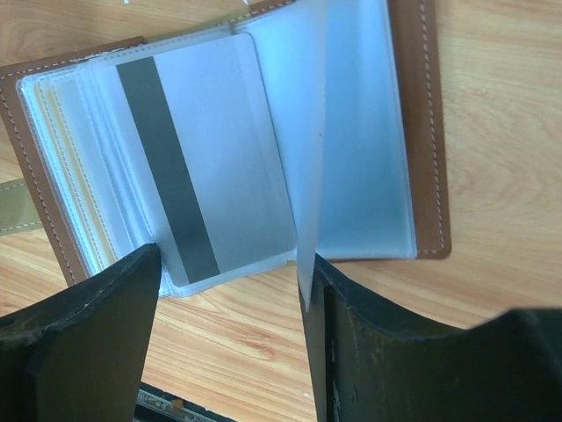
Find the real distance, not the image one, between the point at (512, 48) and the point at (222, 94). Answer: about 9.4 cm
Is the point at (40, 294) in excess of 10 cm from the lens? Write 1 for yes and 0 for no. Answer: 1
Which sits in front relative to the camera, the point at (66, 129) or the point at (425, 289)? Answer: the point at (66, 129)
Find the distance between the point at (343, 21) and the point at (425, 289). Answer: about 10.8 cm
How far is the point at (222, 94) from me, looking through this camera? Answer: about 13.0 cm
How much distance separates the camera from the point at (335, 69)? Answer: about 13.0 cm
